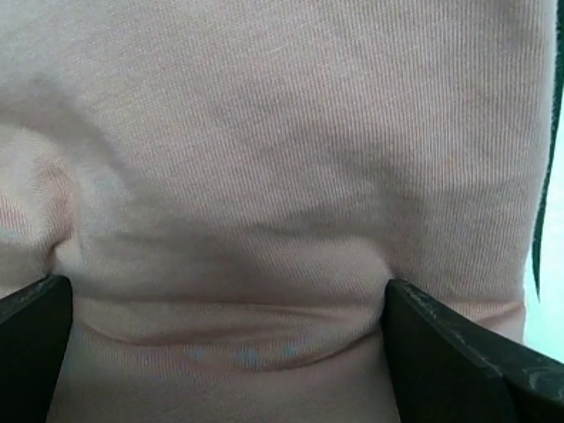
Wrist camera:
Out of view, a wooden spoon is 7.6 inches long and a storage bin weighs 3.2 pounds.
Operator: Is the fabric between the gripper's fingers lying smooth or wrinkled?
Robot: It is wrinkled, with folds running between the fingers.
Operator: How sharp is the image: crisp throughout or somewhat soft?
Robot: Somewhat soft
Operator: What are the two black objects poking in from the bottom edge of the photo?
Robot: Gripper fingers
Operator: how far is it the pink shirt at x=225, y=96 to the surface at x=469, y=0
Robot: approx. 2.5 inches
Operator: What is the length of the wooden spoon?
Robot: The wooden spoon is 7.6 inches long.
